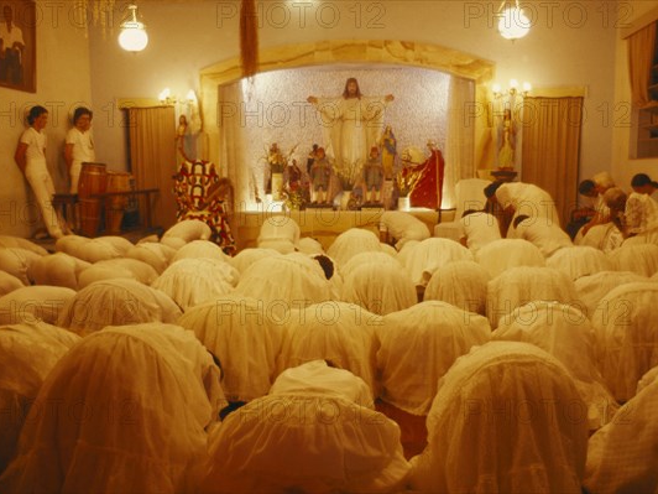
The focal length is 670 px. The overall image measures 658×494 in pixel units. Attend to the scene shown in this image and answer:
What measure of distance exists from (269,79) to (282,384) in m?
10.7

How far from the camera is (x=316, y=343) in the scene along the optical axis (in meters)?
4.16

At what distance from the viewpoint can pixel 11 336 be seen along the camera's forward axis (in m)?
2.93

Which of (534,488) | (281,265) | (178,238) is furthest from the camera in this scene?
(178,238)

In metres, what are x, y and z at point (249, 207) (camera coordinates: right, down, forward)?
(-1.50, -0.75, 12.65)

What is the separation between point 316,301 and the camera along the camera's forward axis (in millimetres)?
5178

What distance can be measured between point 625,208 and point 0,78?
320 inches

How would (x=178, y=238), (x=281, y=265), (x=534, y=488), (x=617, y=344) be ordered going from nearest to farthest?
(x=534, y=488) < (x=617, y=344) < (x=281, y=265) < (x=178, y=238)

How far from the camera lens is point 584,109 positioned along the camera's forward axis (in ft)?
37.3

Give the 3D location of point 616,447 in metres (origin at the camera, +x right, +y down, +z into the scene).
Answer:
(1.11, 0.77, 2.57)

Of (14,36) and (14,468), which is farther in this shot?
(14,36)

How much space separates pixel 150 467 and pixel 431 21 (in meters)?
10.3

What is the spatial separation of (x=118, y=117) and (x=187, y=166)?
303 cm

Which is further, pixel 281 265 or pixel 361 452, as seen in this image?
pixel 281 265

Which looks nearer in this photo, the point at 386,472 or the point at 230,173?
the point at 386,472

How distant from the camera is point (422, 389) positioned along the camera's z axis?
4297mm

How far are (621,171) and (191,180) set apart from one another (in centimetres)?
703

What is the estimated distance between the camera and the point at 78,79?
1150 centimetres

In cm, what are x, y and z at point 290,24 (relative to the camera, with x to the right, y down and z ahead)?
(-68, -390, 1172)

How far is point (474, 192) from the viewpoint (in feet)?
36.0

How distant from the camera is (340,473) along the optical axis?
2.43 m

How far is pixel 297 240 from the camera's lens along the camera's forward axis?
8.83 m

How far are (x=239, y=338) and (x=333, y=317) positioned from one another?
60cm
